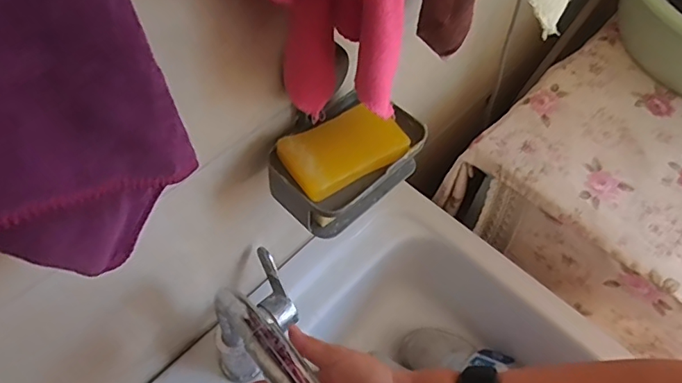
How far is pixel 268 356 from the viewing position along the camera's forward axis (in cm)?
37.6

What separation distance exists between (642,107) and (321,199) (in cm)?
53.2

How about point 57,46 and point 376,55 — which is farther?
point 376,55

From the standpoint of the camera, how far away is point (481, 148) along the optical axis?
0.655 meters

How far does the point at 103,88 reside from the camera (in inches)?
7.42

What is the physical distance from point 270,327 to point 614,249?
16.33 inches

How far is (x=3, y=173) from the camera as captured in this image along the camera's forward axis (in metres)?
0.164

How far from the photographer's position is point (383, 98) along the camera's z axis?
332mm

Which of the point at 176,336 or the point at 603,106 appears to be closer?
the point at 176,336

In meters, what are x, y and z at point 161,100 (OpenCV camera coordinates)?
(-0.076, -0.039, 0.220)

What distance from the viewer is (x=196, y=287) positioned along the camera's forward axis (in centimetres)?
52.8

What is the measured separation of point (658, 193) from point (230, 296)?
53.1 centimetres

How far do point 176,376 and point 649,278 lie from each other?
21.23 inches

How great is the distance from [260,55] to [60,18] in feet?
0.738

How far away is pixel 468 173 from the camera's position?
683 mm

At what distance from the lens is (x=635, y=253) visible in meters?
0.584

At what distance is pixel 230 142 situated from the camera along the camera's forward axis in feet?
1.421

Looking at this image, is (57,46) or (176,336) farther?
(176,336)

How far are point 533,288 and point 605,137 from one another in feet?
0.717

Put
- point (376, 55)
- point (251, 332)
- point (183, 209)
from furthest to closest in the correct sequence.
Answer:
point (183, 209)
point (251, 332)
point (376, 55)

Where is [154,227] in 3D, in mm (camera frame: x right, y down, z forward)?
(-154, 30, 426)

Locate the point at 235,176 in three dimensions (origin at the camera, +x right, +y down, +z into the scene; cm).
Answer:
(-9.3, -1.3, 45.5)

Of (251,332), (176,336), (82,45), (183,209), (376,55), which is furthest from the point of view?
(176,336)
